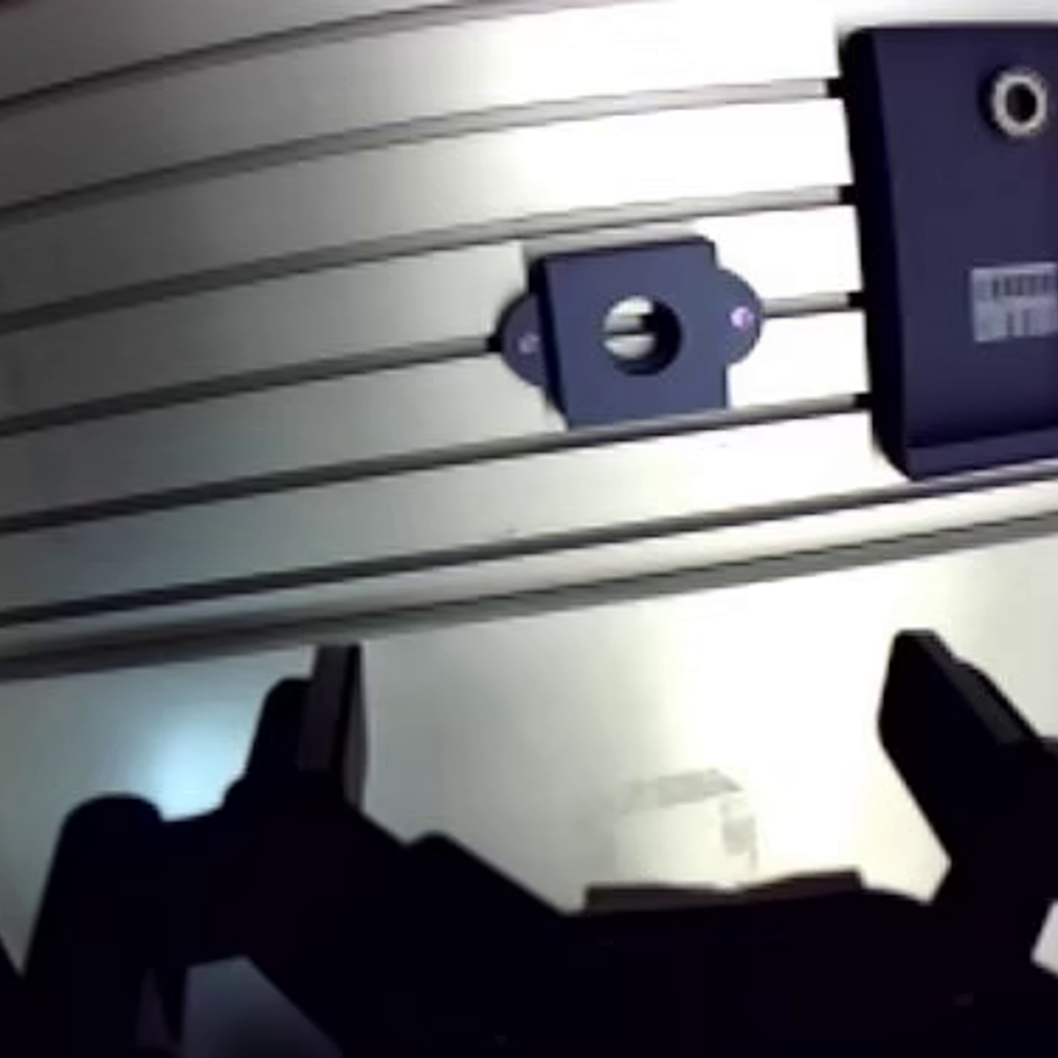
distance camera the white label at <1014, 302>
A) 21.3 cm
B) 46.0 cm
B)
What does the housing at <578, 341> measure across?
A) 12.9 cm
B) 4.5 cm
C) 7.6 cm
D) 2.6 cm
C)
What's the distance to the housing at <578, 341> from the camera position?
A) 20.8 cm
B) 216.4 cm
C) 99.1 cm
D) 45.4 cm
D)
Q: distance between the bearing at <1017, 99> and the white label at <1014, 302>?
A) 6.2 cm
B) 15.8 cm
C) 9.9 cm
C)
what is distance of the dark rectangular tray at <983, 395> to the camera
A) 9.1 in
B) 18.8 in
B)
